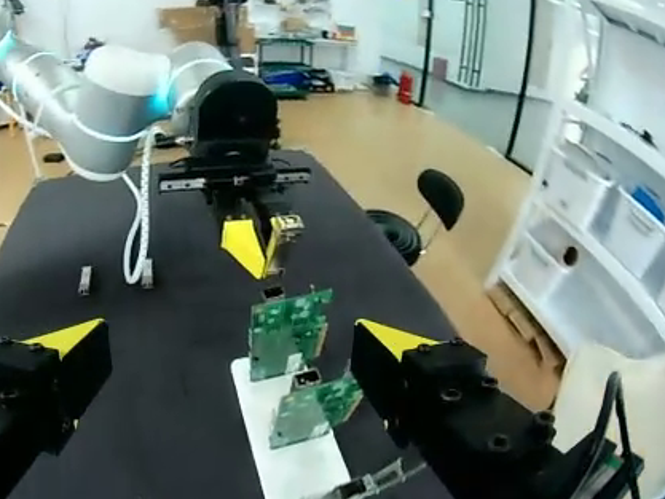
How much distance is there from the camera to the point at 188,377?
32.7cm

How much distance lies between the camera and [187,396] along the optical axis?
0.31 meters

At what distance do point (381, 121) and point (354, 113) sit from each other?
322mm

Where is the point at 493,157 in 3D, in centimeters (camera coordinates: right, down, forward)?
(169.0, -85.0, 306.6)

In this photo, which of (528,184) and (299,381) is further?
(528,184)

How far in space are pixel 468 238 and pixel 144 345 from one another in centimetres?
192.9

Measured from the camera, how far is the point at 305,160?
769mm

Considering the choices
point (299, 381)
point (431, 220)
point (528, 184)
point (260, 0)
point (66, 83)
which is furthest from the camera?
point (260, 0)

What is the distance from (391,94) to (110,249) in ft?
15.23

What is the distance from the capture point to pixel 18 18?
169.4 centimetres

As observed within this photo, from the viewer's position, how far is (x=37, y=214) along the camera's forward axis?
46.2cm

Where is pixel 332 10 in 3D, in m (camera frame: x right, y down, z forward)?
(0.191, -3.072, 3.615)

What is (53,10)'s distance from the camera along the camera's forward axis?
1.90m

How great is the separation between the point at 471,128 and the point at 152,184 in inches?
146.83

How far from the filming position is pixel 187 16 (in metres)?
2.46

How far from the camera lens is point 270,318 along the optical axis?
0.837 feet

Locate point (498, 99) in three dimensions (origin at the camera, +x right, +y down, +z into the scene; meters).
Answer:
(1.868, -1.461, 3.026)

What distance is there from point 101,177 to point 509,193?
2812mm

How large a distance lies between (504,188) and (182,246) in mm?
2717

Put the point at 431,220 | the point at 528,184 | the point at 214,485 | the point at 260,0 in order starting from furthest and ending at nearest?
the point at 260,0
the point at 528,184
the point at 431,220
the point at 214,485

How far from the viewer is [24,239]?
0.41 m

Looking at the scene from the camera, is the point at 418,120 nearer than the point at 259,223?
No

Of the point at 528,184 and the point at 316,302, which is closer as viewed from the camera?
the point at 316,302
